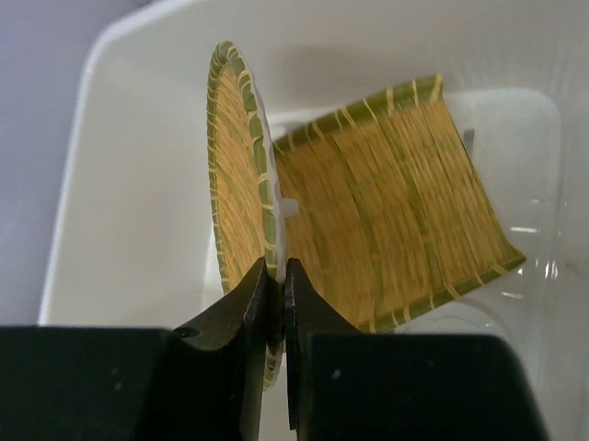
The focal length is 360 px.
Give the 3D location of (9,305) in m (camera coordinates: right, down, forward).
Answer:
(-0.521, 0.145, 0.650)

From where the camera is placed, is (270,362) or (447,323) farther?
(447,323)

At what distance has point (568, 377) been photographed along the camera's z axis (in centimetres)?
21.3

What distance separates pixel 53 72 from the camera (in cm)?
58.8

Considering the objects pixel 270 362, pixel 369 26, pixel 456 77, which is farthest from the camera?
pixel 456 77

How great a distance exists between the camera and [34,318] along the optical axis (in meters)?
0.689

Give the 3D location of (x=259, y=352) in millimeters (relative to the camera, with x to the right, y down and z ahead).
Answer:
(-11, 39, 111)

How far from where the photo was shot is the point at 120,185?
31.6 cm

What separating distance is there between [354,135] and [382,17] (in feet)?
0.262

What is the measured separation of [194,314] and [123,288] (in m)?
0.084

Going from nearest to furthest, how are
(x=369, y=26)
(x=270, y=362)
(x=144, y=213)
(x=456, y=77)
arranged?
(x=270, y=362) → (x=369, y=26) → (x=456, y=77) → (x=144, y=213)

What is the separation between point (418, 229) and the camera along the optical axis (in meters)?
0.237

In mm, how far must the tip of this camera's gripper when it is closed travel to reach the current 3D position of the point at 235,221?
89

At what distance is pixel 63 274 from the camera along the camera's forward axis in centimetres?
28.7

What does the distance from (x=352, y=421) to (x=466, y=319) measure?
241mm

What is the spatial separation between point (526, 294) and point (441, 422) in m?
0.234

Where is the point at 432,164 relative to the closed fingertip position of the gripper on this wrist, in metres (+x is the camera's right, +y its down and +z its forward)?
(0.094, -0.056, 0.079)

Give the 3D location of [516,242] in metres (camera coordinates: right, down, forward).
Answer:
(0.140, 0.010, 0.225)

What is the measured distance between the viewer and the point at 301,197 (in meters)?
0.298

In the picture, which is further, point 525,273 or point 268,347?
point 525,273

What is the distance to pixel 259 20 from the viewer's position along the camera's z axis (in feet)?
0.732

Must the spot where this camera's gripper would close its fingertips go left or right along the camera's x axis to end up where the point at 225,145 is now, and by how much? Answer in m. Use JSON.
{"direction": "left", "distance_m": 0.038}

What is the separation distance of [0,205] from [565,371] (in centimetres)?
76.5

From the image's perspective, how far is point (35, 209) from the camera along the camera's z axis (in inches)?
24.86

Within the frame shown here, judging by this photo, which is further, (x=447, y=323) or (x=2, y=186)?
(x=2, y=186)

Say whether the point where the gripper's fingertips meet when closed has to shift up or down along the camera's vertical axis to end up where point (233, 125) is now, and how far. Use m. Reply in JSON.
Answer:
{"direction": "up", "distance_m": 0.076}

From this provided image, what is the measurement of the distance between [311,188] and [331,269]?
6.7cm
